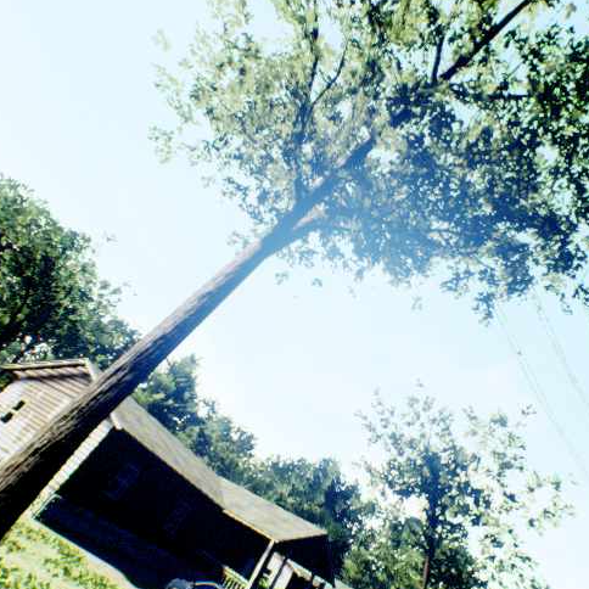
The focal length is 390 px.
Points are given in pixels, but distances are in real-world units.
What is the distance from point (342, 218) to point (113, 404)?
15536mm

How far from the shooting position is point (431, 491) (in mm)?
32081

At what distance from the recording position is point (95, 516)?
18.7m

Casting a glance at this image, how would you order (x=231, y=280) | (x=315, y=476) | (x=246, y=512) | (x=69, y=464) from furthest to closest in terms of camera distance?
(x=315, y=476), (x=246, y=512), (x=69, y=464), (x=231, y=280)

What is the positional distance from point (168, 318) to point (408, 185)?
32.9 feet

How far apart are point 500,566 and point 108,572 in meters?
56.1

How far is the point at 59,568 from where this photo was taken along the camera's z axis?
479 inches

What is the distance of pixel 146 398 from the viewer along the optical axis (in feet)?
212

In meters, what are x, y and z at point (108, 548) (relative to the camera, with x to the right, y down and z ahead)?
(-9.49, 13.19, 20.55)

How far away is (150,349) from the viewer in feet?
24.7

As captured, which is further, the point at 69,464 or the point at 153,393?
the point at 153,393

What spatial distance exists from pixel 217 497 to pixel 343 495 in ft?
181

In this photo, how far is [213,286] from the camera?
860 cm

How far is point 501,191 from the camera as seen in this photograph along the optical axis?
8993 millimetres

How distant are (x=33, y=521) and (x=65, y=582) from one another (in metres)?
6.37

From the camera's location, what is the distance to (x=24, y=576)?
393 inches

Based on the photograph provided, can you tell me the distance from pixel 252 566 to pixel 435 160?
30.7 metres

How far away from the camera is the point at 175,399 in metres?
68.3

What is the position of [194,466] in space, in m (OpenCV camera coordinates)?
(-6.40, 11.27, 25.56)

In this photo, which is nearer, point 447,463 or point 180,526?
point 180,526

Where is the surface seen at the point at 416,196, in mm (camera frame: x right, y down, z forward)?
(5067, -3978, 15723)

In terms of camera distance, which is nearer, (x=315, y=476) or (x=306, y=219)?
(x=306, y=219)

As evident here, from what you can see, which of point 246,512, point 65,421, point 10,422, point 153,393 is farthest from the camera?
point 153,393
